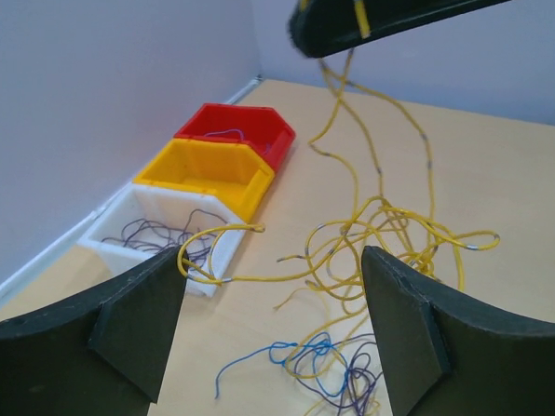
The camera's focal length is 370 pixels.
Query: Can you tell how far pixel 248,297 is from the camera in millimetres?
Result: About 470 mm.
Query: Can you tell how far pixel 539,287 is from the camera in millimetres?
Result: About 433 mm.
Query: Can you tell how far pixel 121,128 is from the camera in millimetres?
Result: About 638 mm.
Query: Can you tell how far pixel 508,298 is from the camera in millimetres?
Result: About 427 mm.
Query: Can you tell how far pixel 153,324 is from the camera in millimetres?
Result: About 113 mm.
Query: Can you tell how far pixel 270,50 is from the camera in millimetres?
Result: About 899 mm.
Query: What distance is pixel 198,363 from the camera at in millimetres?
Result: About 414 mm.
